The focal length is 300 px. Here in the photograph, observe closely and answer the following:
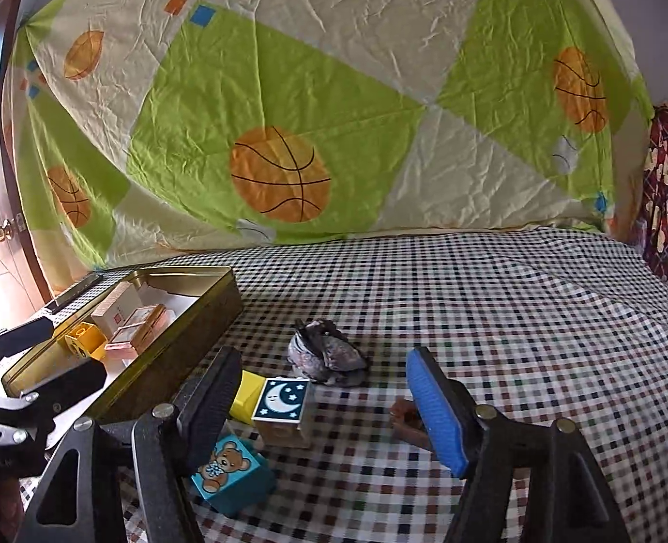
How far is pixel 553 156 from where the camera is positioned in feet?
1.210

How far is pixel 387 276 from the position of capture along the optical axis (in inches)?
14.58

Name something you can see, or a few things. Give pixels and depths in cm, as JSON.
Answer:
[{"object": "hanging sheet", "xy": [320, 85], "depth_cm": 36.9}, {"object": "bear block", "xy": [232, 477], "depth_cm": 12.3}, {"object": "checked cloth", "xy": [489, 308], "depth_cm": 27.9}]

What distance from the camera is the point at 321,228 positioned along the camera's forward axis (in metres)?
0.476

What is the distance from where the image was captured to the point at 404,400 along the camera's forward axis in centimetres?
18.1

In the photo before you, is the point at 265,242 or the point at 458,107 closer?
the point at 458,107

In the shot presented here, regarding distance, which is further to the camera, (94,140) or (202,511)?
(94,140)

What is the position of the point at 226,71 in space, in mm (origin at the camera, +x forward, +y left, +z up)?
(360, 162, 308)

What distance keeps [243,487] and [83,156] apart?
682 mm

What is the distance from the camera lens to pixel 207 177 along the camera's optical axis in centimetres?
43.9

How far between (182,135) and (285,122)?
6.99 inches

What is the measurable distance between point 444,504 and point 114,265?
0.699 m

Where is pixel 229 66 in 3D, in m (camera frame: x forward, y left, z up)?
(0.356, 0.157, 0.316)

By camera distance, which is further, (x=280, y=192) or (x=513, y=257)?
(x=280, y=192)

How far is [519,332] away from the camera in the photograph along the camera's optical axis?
236 millimetres

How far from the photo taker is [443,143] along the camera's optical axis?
392mm

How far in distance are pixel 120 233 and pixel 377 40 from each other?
1.975 feet

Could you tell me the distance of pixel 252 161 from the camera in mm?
425
